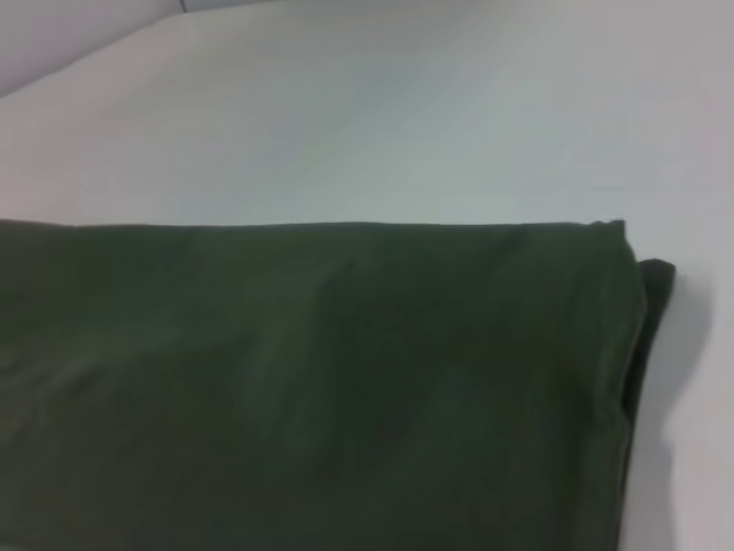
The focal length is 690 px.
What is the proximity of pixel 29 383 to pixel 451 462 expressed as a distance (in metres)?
0.23

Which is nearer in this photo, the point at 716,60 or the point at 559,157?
the point at 559,157

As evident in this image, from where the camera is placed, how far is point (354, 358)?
0.31 m

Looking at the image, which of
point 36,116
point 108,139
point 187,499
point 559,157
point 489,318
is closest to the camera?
point 187,499

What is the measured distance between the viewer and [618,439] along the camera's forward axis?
0.25 metres

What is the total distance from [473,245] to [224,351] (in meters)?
0.14

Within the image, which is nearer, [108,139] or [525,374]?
[525,374]

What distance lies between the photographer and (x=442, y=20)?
811 mm

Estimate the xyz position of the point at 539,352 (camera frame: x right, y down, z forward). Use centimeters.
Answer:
(6.9, 3.1, 28.8)

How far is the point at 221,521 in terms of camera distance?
0.25 metres

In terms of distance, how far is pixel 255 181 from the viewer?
1.714 feet

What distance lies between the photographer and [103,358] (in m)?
0.35

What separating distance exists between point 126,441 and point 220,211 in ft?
0.73

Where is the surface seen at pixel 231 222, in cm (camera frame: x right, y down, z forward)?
(-9.6, -3.7, 46.9)

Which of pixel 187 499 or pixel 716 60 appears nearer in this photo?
pixel 187 499

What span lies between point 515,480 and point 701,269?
15.1cm

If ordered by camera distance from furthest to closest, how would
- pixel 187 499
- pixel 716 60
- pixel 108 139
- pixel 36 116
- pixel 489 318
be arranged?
pixel 36 116 → pixel 108 139 → pixel 716 60 → pixel 489 318 → pixel 187 499

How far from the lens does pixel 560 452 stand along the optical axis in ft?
0.81

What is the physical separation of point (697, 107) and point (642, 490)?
0.33m

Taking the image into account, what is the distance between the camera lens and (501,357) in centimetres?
29.0

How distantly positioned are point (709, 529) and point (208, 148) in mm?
498

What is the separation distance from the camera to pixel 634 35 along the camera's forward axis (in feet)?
2.05

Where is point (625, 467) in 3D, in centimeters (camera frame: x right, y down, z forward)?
(8.7, 6.5, 24.1)
